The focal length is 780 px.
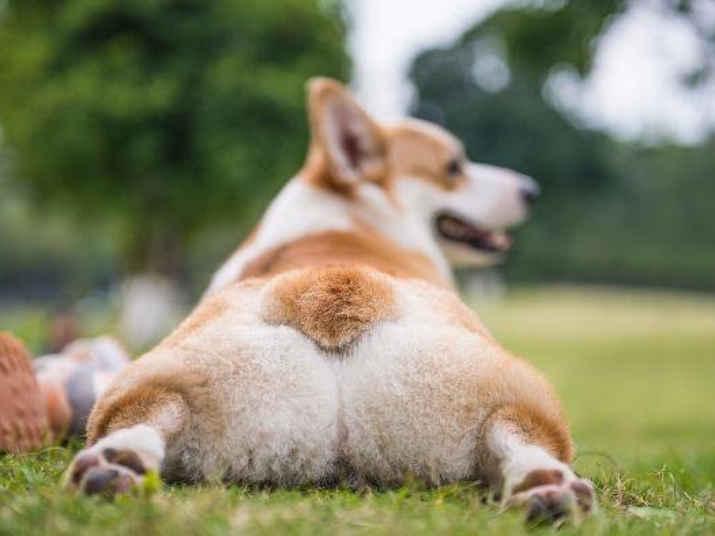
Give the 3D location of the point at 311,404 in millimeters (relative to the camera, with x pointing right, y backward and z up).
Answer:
(-102, -1735, -303)

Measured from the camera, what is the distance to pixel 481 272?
3063cm

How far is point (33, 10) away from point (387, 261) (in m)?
11.2

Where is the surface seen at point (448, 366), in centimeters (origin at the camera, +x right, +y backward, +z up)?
(21, -179, -23)

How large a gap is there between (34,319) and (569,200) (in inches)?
926

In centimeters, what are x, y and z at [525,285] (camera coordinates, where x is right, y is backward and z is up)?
(667, -3112, -68)

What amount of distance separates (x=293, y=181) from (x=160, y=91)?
8233mm

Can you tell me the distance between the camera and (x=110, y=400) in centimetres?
177

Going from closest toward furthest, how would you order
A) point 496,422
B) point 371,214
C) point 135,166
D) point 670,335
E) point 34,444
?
point 496,422
point 34,444
point 371,214
point 135,166
point 670,335

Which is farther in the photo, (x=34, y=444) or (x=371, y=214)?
(x=371, y=214)

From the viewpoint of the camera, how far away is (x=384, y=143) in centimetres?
367

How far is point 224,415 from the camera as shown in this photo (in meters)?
1.73

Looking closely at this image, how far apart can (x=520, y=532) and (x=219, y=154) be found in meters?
10.4

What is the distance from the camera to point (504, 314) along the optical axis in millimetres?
21821

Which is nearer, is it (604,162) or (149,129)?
(149,129)

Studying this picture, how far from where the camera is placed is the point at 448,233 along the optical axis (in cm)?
394

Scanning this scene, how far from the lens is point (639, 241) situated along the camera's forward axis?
3125cm

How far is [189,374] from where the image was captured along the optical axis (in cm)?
178

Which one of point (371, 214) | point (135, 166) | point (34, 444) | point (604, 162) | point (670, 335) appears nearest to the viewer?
point (34, 444)

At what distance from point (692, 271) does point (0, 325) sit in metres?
28.3

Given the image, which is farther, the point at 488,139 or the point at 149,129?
the point at 488,139

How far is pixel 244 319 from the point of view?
194 cm

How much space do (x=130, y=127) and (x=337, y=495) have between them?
1052cm
